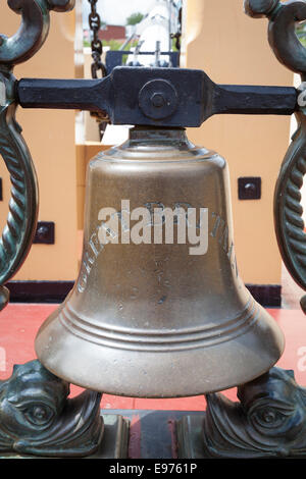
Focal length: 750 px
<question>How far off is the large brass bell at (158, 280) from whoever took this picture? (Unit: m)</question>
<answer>1.28 m</answer>
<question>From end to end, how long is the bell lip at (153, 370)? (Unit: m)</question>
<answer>0.38 m</answer>
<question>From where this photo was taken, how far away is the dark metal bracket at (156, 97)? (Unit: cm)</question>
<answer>123 cm</answer>
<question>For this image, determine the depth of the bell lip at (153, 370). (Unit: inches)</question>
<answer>48 in</answer>
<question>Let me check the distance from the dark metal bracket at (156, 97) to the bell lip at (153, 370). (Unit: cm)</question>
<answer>45 cm</answer>
